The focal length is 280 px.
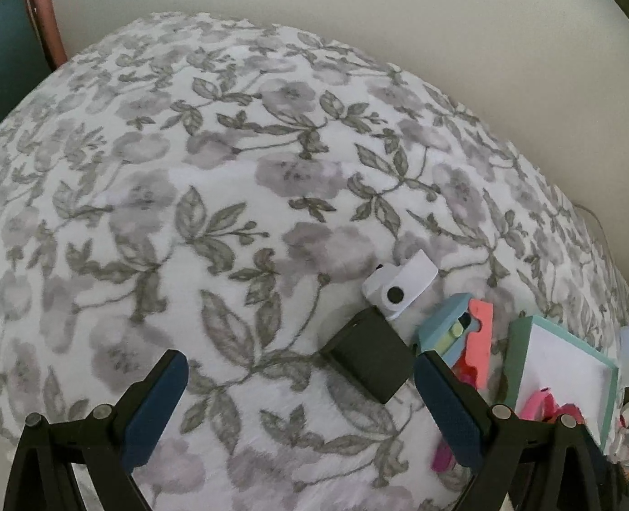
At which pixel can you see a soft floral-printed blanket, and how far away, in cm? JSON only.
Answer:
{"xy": [219, 235], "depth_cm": 19.6}

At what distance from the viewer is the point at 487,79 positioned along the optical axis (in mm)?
299

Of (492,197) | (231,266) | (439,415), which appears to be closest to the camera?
(439,415)

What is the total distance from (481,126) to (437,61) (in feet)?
0.398

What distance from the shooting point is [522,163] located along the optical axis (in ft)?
1.025

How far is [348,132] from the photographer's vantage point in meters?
0.259

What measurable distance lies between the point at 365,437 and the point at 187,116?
0.324 meters

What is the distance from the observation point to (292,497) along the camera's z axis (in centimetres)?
13.5

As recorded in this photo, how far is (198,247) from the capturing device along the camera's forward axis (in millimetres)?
190

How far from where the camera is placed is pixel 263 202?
21.2 centimetres

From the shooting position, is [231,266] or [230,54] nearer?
[231,266]

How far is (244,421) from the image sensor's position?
0.497 feet

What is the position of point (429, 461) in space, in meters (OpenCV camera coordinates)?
(0.091, 0.155, 0.157)

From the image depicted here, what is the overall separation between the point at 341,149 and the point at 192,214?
0.475ft

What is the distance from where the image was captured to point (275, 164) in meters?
0.226

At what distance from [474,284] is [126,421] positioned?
0.836 feet

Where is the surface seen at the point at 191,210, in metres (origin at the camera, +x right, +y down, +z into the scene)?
(-0.095, -0.036, 0.200)

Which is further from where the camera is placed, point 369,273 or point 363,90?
point 363,90
